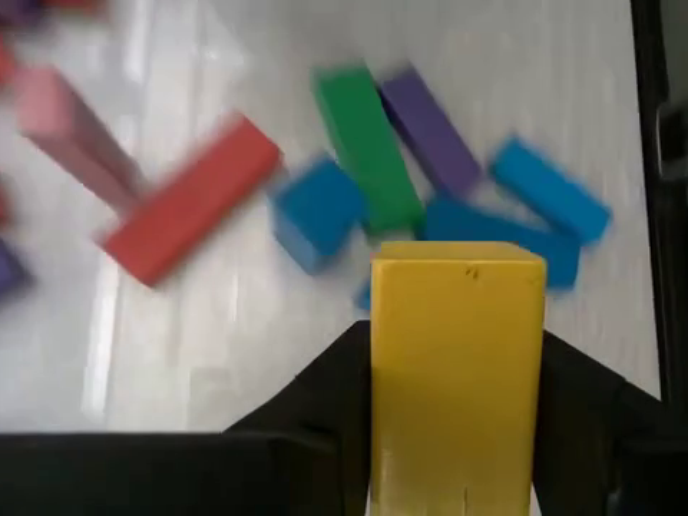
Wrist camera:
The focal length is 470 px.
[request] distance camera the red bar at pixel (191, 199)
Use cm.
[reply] The red bar at pixel (191, 199) sits about 21.4 centimetres away.
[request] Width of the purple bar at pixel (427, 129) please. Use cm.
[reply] Somewhere near 2.7 centimetres.
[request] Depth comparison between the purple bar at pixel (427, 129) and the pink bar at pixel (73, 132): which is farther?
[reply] The purple bar sits farther back.
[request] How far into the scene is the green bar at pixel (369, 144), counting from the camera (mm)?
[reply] 240 millimetres.
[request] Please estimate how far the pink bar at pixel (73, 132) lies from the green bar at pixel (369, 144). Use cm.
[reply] Just about 13.0 centimetres.
